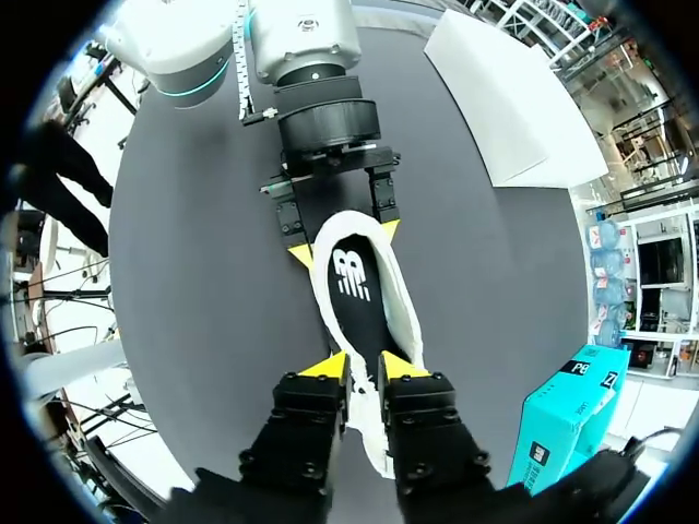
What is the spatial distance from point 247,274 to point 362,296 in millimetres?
143

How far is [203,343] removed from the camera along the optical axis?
235 millimetres

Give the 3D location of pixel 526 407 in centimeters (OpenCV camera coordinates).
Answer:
(32.0, 27.6, 30.9)

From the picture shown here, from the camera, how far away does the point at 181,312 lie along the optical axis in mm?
232

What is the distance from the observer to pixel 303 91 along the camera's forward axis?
0.422 ft

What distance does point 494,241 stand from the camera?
1.044ft

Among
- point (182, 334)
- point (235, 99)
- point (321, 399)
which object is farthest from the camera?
point (235, 99)

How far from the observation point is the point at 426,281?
0.293m

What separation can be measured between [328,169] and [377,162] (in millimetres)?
44

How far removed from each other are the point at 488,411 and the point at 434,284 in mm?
261

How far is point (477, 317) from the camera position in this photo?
0.305 m

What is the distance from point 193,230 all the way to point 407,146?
0.326 m

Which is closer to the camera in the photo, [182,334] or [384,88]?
[182,334]

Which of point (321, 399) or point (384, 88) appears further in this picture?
point (384, 88)

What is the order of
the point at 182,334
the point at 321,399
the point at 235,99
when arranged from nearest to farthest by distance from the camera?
1. the point at 321,399
2. the point at 182,334
3. the point at 235,99

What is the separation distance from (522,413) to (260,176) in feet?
2.052

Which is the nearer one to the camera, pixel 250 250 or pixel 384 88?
pixel 250 250

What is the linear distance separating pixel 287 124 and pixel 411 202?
21.1cm

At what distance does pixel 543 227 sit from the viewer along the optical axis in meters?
0.347

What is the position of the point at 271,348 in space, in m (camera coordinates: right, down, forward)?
(-0.116, 0.098, 0.253)

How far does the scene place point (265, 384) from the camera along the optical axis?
248 millimetres

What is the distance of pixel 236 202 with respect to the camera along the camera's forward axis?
25.6 cm

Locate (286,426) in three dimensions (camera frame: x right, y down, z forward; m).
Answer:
(-0.027, 0.054, 0.062)
